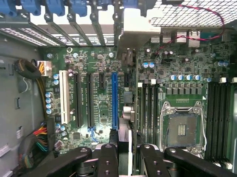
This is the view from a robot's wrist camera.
**Question:** How far apart are the surface at (164, 19) and the gpu at (124, 138) in real space, point to point? Measure in inches. A rough figure will do. Format: JSON
**Answer:** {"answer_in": 6}

**Question:** If I'm looking through this camera, how far away is the surface at (217, 98)? Measure in inches. A rough figure will do. Format: JSON
**Answer:** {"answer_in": 10}

**Question:** Is the separation between the gpu at (124, 138) and the camera under 2.2 in? Format: JSON
**Answer:** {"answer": false}

**Question:** In this picture, how far from the camera is the surface at (90, 114)? Measure in inches. A rough figure will do. Format: JSON
**Answer:** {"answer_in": 10}

